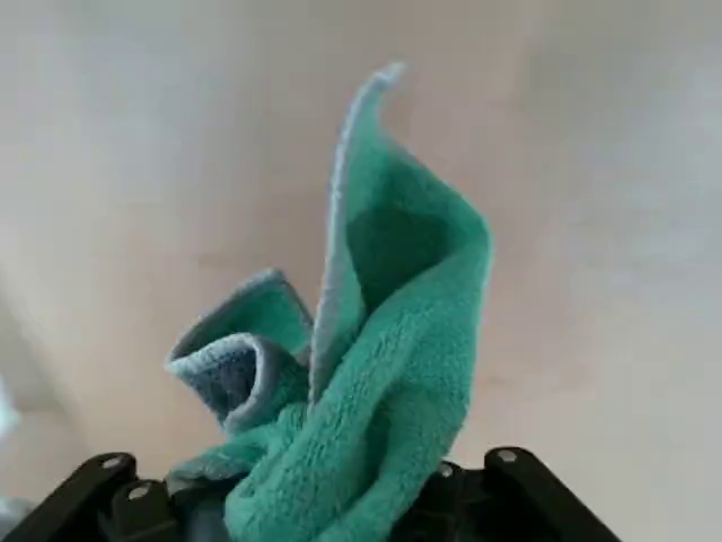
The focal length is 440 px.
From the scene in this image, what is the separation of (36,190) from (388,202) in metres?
0.251

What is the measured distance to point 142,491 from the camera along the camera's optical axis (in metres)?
0.099

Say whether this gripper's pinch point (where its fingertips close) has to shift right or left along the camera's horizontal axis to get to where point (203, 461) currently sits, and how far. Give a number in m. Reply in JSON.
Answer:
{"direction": "left", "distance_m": 0.033}

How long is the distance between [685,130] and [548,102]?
0.053 m

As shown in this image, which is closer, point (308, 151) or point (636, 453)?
point (308, 151)

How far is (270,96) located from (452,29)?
3.41 inches

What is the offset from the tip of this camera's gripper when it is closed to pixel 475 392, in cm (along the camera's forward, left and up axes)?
(13.2, -8.3, -2.4)

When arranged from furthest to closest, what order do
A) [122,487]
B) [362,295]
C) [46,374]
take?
[46,374], [362,295], [122,487]

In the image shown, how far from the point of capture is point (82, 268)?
31.2 centimetres

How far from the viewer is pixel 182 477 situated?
0.106 meters

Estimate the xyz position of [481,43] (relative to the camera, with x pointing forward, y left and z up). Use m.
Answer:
(0.170, -0.046, 0.090)

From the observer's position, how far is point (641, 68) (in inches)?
6.38

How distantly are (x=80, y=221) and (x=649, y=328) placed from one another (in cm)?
34.6

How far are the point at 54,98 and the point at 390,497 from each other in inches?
10.31

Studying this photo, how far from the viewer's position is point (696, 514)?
0.303 m

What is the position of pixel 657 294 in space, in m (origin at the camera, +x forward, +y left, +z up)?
(0.214, -0.145, -0.011)

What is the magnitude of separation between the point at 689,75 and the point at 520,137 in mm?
61

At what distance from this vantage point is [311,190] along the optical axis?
8.97 inches

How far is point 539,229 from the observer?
0.209m

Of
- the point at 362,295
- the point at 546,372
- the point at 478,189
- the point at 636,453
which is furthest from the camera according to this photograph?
the point at 636,453

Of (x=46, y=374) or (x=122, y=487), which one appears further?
(x=46, y=374)

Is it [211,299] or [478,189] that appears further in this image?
[211,299]

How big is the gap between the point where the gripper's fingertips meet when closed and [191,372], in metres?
0.059

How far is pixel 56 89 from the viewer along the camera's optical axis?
0.230 metres

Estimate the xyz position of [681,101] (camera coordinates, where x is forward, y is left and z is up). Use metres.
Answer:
(0.165, -0.121, 0.065)

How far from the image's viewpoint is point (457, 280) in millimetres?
138

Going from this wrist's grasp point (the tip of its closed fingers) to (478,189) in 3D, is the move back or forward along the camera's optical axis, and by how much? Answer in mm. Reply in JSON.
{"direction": "forward", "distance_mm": 50}
